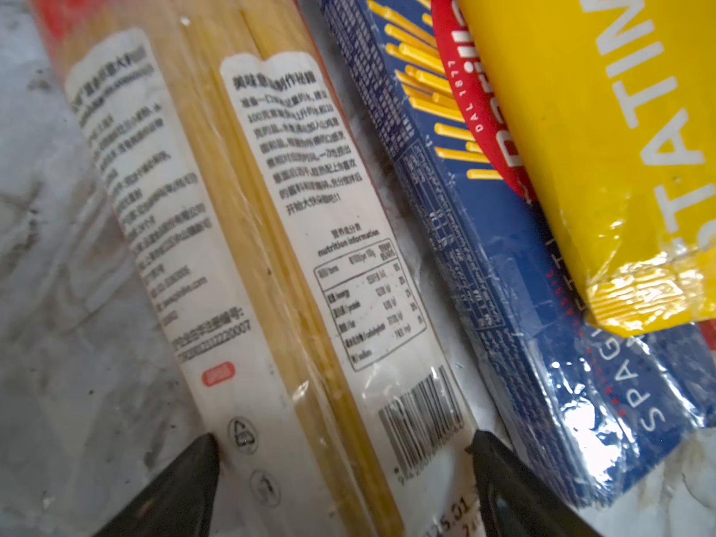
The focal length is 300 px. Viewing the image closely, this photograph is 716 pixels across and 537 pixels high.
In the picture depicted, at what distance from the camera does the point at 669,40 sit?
0.091 m

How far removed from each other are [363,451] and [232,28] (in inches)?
4.85

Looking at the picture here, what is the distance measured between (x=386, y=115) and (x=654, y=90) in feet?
0.249

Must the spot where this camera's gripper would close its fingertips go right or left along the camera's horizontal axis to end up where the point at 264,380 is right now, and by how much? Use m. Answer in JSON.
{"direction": "left", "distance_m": 0.022}

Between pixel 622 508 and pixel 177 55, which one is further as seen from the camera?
pixel 622 508

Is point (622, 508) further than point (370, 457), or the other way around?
point (622, 508)

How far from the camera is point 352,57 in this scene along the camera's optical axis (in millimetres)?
112

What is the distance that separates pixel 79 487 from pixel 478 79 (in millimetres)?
190

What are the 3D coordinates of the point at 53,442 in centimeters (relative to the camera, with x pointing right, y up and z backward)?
(-10.3, -5.5, -9.6)

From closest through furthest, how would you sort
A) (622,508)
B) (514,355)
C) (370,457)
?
(370,457), (514,355), (622,508)

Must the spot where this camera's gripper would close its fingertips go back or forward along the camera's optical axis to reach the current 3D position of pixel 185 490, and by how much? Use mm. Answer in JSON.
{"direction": "back", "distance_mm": 23}

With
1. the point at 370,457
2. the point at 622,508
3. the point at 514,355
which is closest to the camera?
the point at 370,457

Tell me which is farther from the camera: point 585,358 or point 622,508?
point 622,508

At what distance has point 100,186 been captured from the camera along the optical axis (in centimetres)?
10.8

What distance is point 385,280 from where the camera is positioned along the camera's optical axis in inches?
3.70

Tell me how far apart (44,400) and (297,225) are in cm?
10.4

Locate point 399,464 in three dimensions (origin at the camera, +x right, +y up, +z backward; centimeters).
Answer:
(1.1, -5.1, -8.3)

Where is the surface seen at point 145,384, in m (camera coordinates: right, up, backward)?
(-0.076, -0.039, -0.103)

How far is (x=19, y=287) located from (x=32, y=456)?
53 mm

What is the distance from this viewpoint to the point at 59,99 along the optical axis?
10.9 centimetres

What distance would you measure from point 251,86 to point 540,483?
126mm

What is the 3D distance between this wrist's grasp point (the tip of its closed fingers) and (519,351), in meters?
0.065

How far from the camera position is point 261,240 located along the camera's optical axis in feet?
0.280

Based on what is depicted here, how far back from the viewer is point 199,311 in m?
0.085

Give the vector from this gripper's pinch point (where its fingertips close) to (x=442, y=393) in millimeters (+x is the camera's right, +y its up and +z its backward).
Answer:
(30, 18, -2)

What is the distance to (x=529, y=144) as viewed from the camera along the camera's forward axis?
100mm

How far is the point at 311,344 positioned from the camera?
0.084 metres
